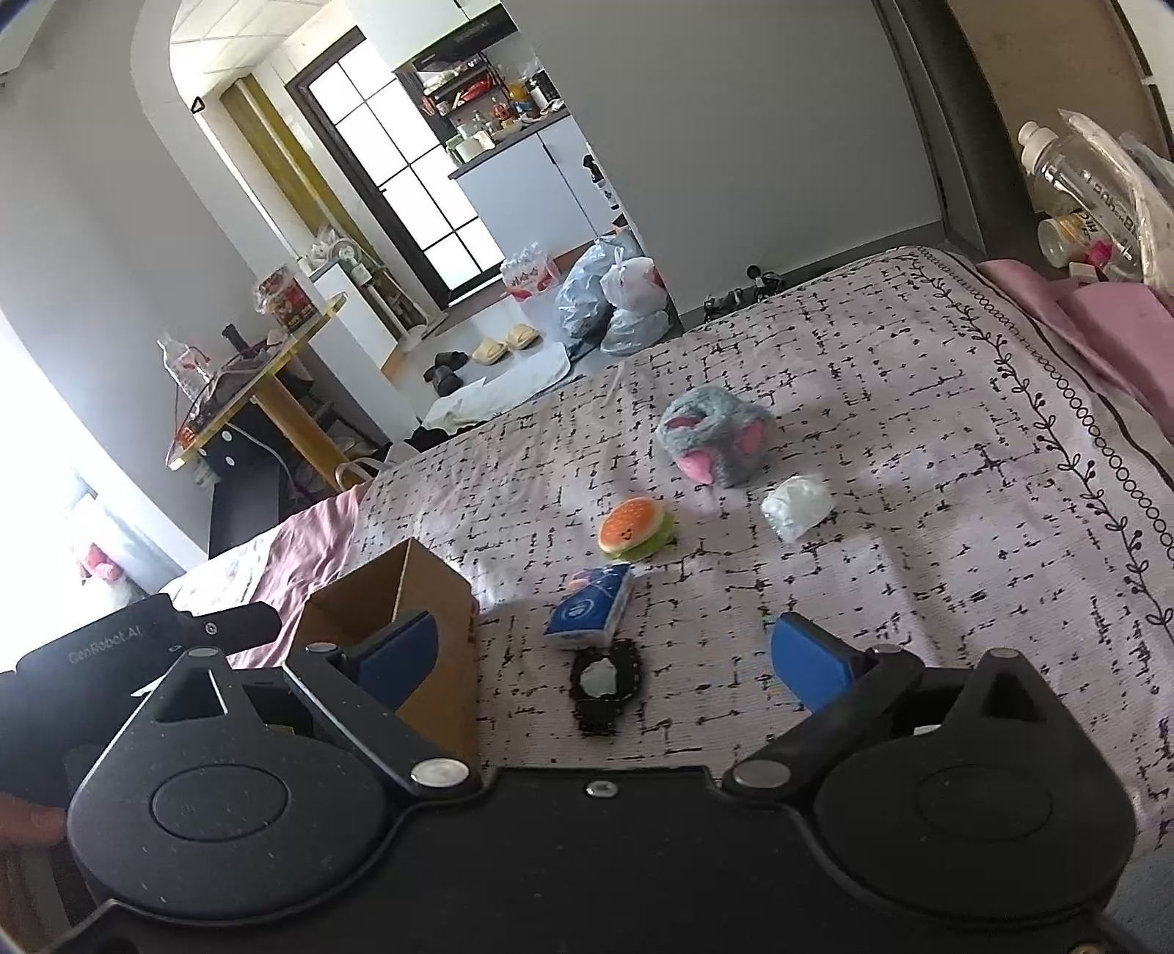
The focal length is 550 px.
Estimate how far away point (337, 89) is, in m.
2.365
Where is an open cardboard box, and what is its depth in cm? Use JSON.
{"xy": [434, 588], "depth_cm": 42.4}
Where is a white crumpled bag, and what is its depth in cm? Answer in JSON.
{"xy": [795, 507], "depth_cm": 35.9}
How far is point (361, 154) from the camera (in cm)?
267.0
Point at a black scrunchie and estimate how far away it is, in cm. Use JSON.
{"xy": [606, 690], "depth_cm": 34.2}
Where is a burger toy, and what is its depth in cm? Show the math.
Location: (635, 530)
Edges: (602, 553), (667, 507)
Apparent size = sqrt((667 - 602)**2 + (553 - 507)**2) = 80 px
True size ~ 6.3 cm
Distance = focal length * true size / apparent size = 550 * 6.3 / 80 = 43.3 cm
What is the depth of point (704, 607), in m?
0.371
